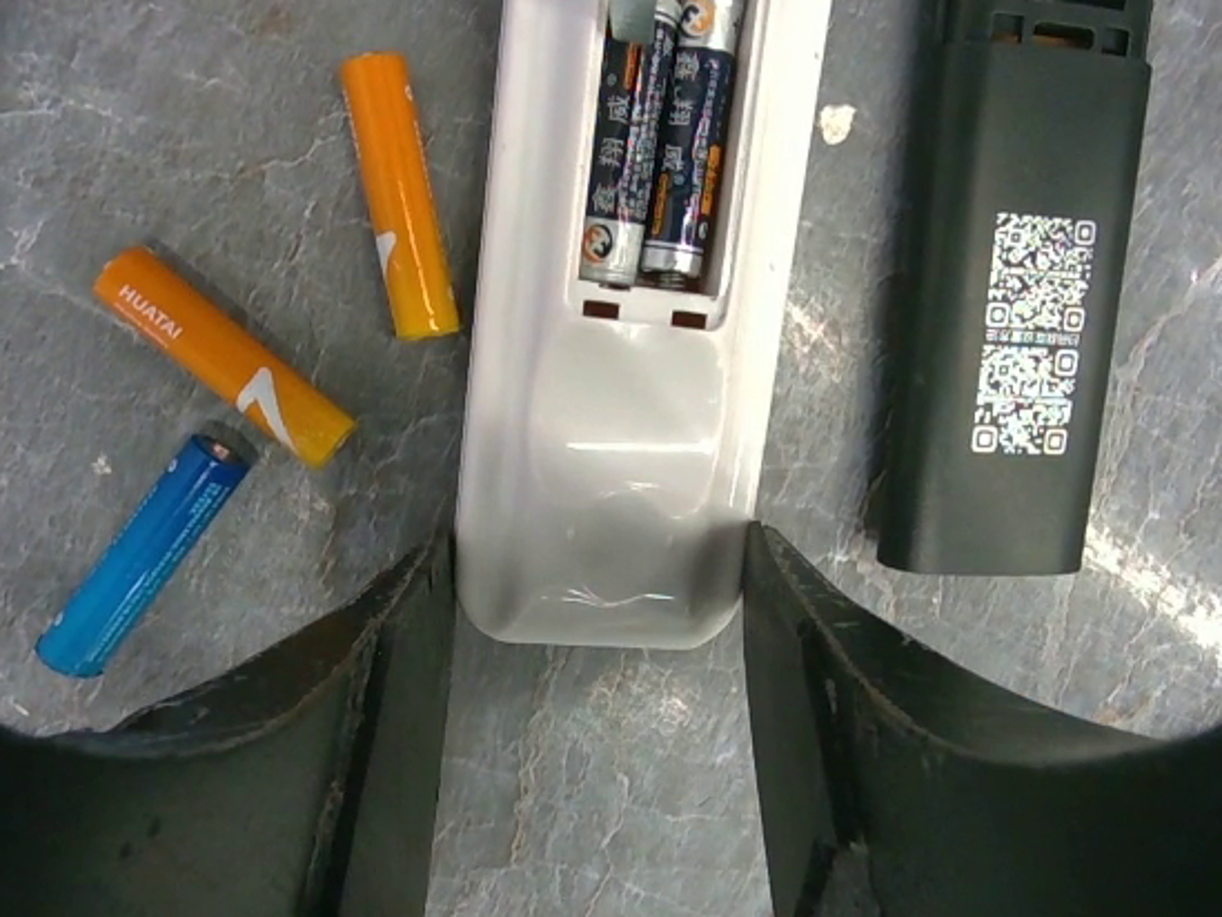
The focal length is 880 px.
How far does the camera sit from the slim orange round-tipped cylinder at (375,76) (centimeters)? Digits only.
13.0

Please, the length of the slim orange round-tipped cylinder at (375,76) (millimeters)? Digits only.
43

